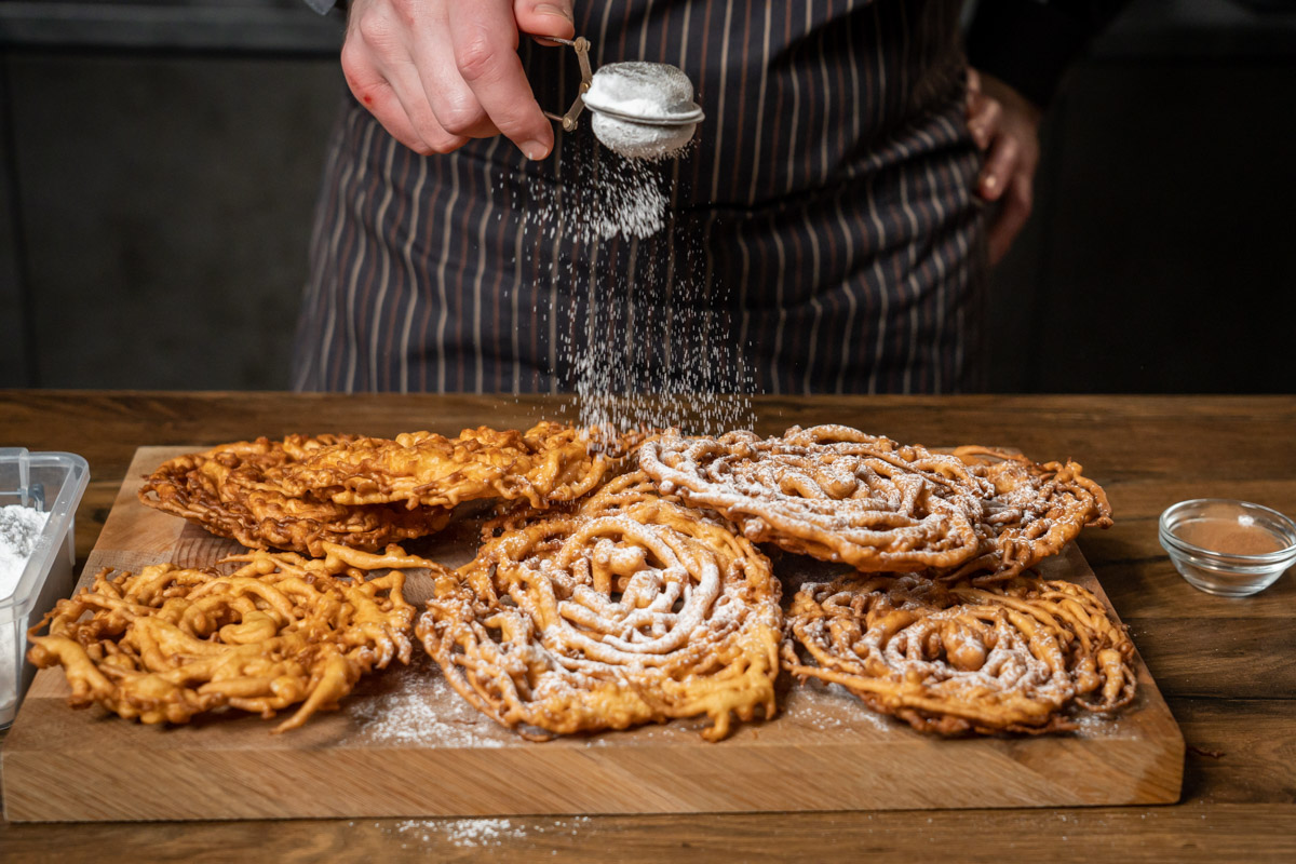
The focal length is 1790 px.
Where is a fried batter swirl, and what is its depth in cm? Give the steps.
Position in the image: (229, 636)
Edge pixels: (27, 656), (413, 612)
Span in pixels = sqrt((413 - 27)**2 + (656 - 612)**2) = 388 px
Physical span ~ 15.3 cm
Depth = focal length * physical span / span in pixels = 1790 * 15.3 / 388 = 70.6 cm
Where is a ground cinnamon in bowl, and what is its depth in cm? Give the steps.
Position in the image: (1229, 537)
Edge pixels: (1175, 530), (1282, 544)
Span in pixels = sqrt((1282 - 1175)**2 + (544 - 530)**2) = 108 px
Physical span ~ 5.1 cm
Depth = focal length * physical span / span in pixels = 1790 * 5.1 / 108 = 84.5 cm
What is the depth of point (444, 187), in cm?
100.3
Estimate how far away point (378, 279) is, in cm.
105.9
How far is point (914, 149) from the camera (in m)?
1.04
